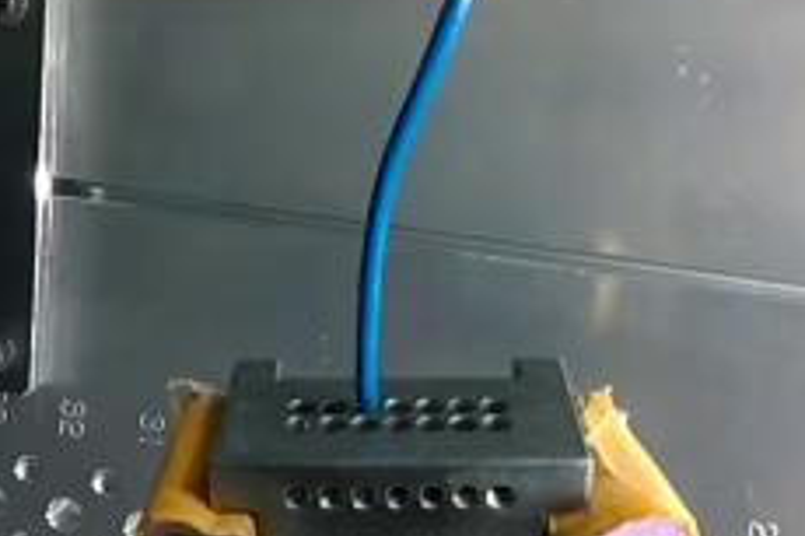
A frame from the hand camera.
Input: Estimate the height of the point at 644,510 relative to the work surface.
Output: Approximately 116 millimetres.
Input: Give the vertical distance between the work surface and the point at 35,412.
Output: Approximately 0 millimetres.
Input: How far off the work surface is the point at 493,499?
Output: Approximately 118 millimetres.
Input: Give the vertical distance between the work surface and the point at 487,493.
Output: Approximately 118 millimetres.
